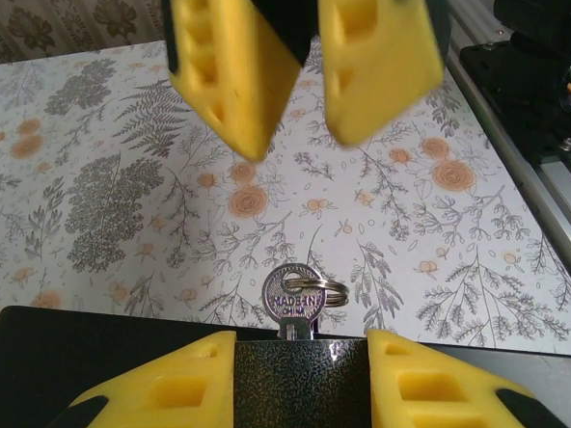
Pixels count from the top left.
**Question:** What is the true 3D distance from the spot at x=485, y=323 to the key seen at x=295, y=295? No need to be exact.
**Answer:** 0.24 m

**Question:** At what distance from the camera does the key seen at x=295, y=295 appear? No need to be exact.
**Answer:** 0.09 m

**Question:** Checking: how far is the spot at x=485, y=323 from my camera right now? No need to be exact.
**Answer:** 0.28 m

**Question:** Given the spot at x=421, y=106 and the spot at x=457, y=175, return the one farther from the camera.
**Answer:** the spot at x=421, y=106

**Question:** I'd like to know which is nearer the camera: the spot at x=199, y=332 or the spot at x=312, y=128.
**Answer:** the spot at x=199, y=332

**Question:** What's the depth to the spot at x=438, y=109? No need to be exact.
**Answer:** 0.42 m

